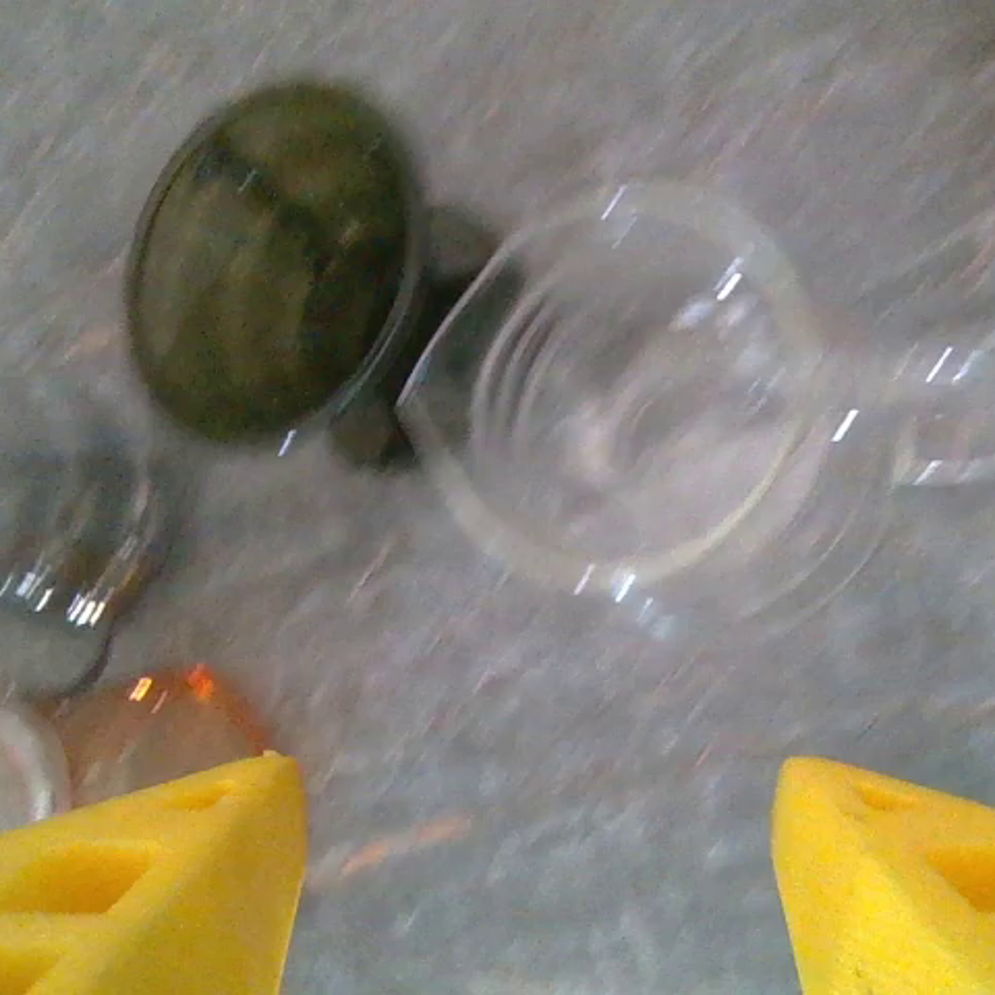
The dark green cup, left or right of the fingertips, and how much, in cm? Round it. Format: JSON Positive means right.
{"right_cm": -9}
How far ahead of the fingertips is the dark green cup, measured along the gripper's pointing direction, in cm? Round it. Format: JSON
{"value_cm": 20}
